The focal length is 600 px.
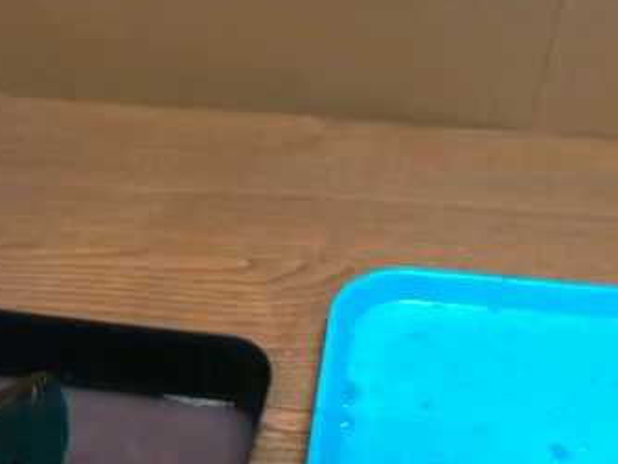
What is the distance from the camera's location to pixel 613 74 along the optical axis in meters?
0.549

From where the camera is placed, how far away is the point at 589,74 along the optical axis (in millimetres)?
553

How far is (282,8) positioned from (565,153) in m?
0.306

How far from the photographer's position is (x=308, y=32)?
1.875ft

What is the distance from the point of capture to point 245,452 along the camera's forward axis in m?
0.281

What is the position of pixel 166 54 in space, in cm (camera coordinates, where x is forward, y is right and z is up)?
(61.0, -14.4, 18.1)

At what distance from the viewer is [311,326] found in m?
0.355

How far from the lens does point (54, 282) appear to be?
38.8 centimetres

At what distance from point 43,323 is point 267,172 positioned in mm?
253

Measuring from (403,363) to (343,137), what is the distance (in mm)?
297

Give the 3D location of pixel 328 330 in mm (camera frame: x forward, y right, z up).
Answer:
(327, 11, -53)

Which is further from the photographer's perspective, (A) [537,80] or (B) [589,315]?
(A) [537,80]

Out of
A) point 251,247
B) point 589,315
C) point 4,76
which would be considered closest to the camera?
point 589,315

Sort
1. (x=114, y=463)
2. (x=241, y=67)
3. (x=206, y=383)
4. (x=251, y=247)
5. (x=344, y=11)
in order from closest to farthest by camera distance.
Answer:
(x=114, y=463) < (x=206, y=383) < (x=251, y=247) < (x=344, y=11) < (x=241, y=67)

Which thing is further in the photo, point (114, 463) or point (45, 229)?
point (45, 229)

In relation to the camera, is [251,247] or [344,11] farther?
[344,11]

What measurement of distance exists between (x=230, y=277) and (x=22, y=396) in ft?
0.998

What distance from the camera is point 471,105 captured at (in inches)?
23.19

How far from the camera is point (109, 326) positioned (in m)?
0.295

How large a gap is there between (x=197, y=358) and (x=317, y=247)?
0.149 m

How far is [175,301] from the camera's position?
1.226 feet

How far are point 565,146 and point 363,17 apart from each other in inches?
9.27

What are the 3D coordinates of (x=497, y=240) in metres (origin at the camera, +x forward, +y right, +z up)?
(0.433, 0.140, -0.006)
